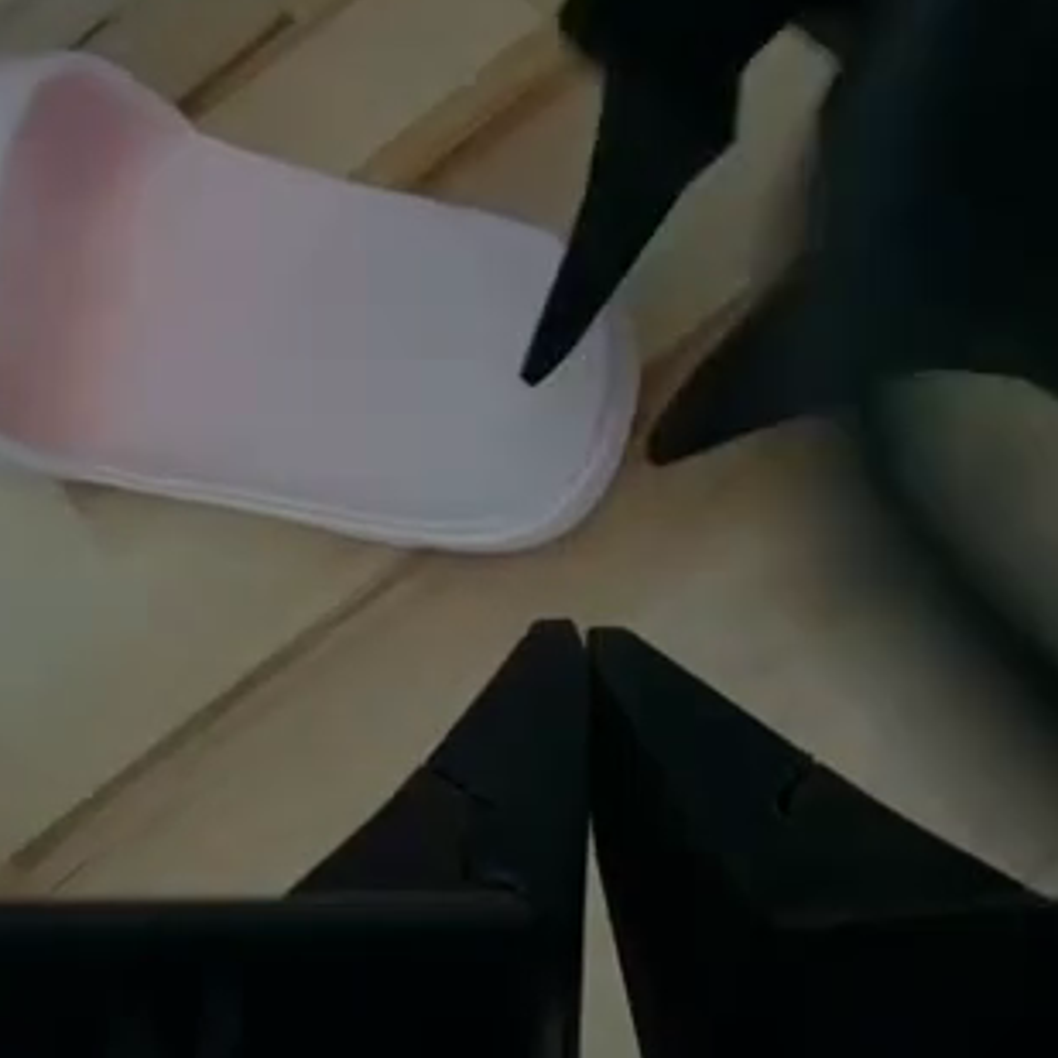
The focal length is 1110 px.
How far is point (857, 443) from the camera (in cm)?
25.5
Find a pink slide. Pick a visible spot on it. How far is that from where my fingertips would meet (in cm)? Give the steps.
Where the fingertips would meet: at (586, 687), depth ≈ 11.0 cm
Pink slide: at (128, 309), depth ≈ 29.1 cm
Forward = object depth − fingertip depth = 29.1 − 11.0 = 18.1 cm
Right of the fingertips ≈ -10.4 cm
Down from the fingertips ≈ -6.7 cm
Total distance = √(forward² + right² + down²) = √(18.1² + (-10.4)² + (-6.7)²) = 21.9 cm
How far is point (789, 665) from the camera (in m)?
0.25
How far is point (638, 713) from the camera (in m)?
0.08
